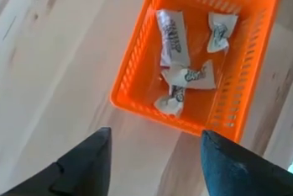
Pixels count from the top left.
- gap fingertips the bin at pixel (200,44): 20.4 cm.
